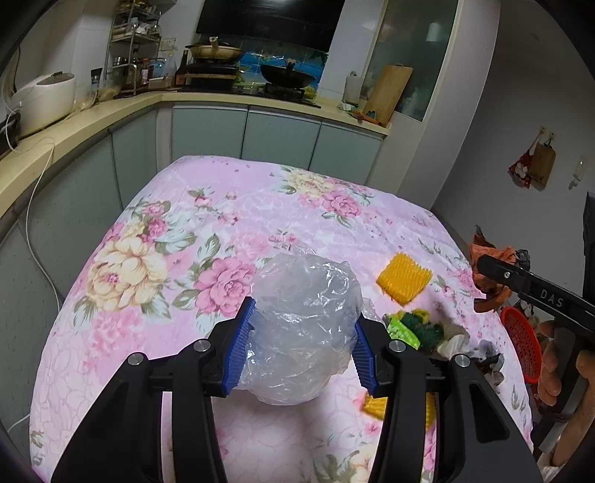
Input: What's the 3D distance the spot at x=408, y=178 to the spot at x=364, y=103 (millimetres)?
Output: That's roughly 703 mm.
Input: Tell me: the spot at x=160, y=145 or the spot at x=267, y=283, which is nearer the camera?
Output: The nearer one is the spot at x=267, y=283.
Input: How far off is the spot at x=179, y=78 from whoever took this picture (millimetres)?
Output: 1006 mm from the camera.
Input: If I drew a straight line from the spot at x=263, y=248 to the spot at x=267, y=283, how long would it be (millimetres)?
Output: My estimate is 180 mm.
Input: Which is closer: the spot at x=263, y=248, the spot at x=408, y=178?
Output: The closer one is the spot at x=263, y=248.
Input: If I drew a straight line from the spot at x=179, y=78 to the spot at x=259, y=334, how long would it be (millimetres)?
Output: Around 1597 mm.
